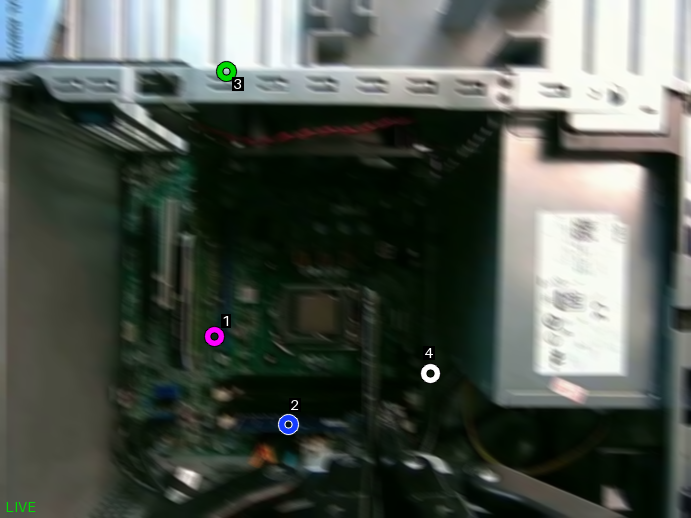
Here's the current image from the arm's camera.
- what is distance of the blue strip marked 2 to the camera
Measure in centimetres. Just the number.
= 32.8
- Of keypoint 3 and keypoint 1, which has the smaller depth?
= keypoint 3
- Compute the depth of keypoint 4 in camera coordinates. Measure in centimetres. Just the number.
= 35.6
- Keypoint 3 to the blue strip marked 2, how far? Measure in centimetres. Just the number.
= 25.1
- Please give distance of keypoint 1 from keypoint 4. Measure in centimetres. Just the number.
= 17.6
